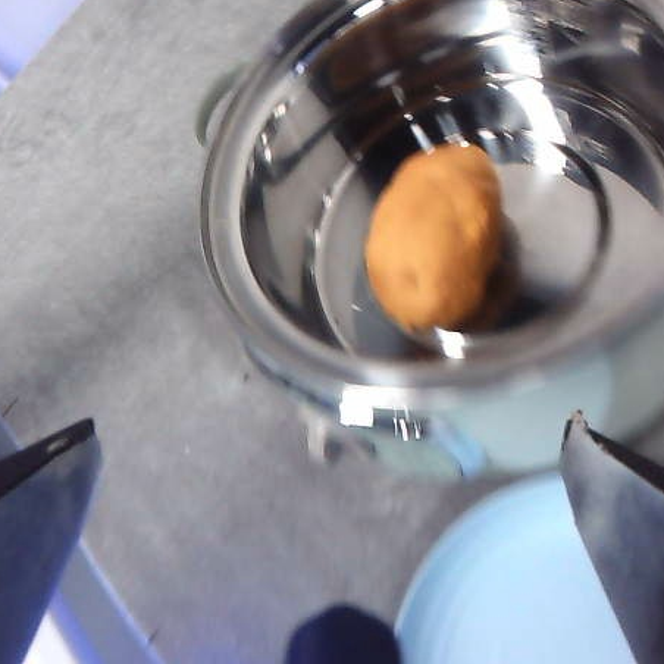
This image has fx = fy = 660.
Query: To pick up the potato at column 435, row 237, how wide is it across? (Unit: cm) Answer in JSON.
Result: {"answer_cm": 6.6}
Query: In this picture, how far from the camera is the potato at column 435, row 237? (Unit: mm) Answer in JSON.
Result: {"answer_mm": 299}
